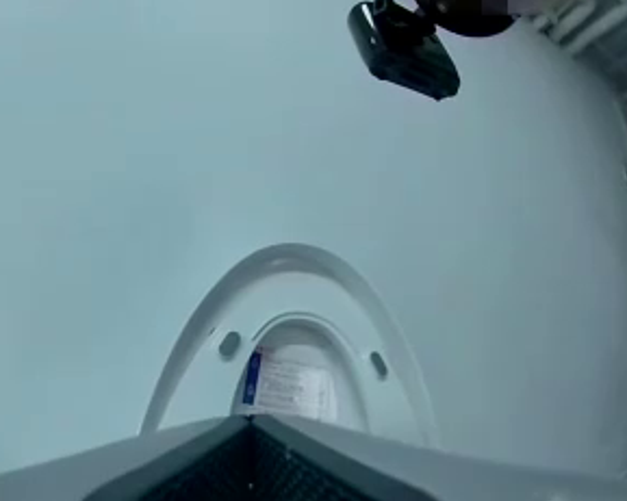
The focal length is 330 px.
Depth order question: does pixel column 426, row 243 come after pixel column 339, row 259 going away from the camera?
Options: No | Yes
Yes
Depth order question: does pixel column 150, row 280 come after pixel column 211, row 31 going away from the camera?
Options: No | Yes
No
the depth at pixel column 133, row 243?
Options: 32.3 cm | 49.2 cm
49.2 cm
